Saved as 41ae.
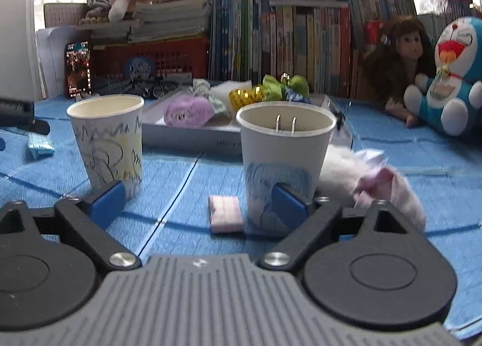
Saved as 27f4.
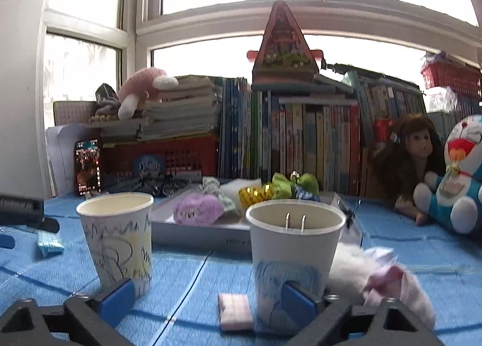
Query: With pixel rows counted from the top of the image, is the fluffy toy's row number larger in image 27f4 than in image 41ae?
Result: Yes
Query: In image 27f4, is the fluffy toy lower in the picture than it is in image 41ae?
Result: Yes
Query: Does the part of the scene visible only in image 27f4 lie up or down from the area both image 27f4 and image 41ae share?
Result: Up
